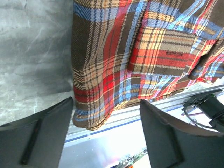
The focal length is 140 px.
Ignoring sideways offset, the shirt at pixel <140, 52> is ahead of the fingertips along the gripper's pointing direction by 3.5 cm.
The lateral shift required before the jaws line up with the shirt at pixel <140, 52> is 3.5 cm to the right.
